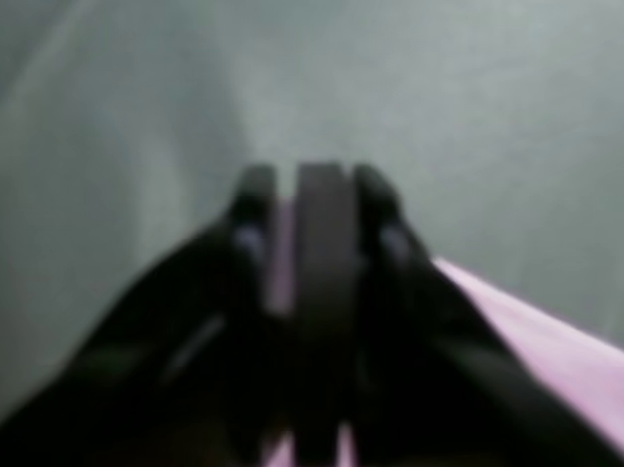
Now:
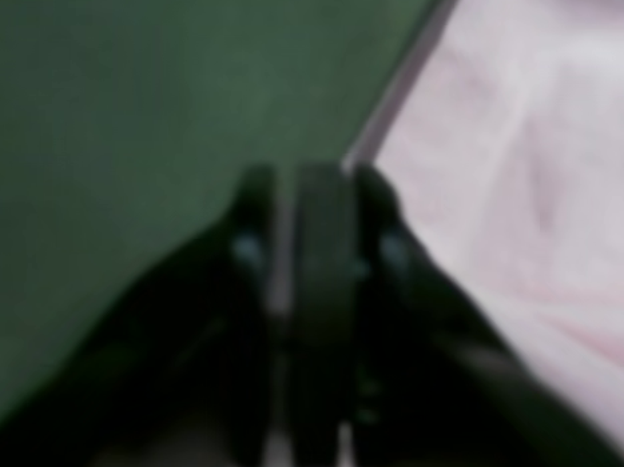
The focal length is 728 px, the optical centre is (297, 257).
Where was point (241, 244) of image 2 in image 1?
on the gripper
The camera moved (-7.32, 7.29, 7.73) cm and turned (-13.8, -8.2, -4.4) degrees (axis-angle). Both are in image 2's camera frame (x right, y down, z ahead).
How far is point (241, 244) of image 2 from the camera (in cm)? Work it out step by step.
Match in image 1: it moves with the camera, so can't triangulate
Depth by eye ≈ 9.6 cm
